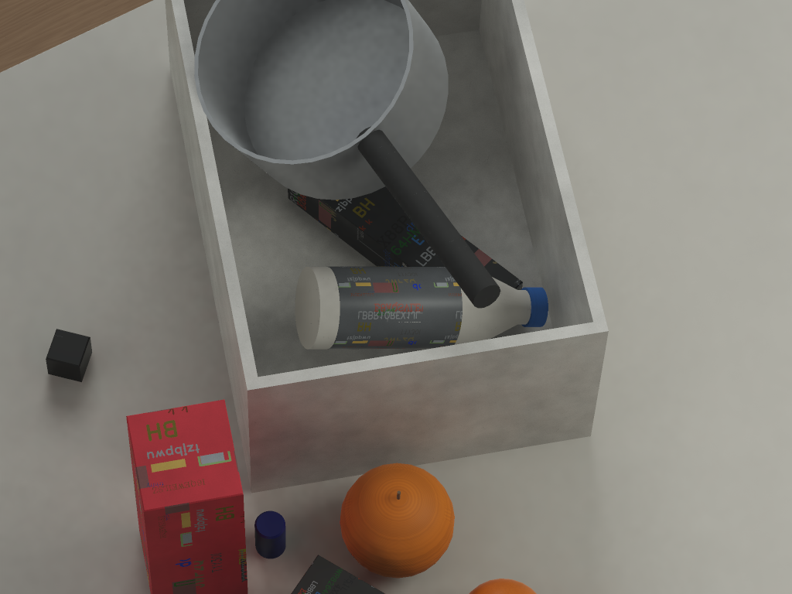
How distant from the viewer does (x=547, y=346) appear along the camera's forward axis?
2.32m

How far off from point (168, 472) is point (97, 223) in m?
0.37

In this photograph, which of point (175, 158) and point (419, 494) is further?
point (175, 158)

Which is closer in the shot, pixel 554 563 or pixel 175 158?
pixel 554 563

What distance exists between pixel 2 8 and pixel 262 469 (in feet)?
4.72

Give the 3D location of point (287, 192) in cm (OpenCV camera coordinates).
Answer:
(-8.5, -8.2, 256.0)

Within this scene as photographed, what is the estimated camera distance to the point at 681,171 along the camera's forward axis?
2.58 meters

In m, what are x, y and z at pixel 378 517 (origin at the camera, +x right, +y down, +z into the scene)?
(-0.013, 0.159, 2.351)

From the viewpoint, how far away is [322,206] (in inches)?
99.25

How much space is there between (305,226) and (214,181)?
0.618ft

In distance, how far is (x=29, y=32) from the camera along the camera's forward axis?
370.9cm

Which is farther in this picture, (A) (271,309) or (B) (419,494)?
(A) (271,309)

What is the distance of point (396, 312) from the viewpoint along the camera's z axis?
239.0cm

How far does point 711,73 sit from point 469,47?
0.20 m

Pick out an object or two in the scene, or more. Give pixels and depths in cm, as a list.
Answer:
- bottle [404, 308]: 239.2 cm
- box [189, 500]: 222.3 cm

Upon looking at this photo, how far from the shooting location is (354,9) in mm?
2485

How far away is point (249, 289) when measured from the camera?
2518mm

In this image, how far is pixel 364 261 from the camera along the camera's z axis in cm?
253.2
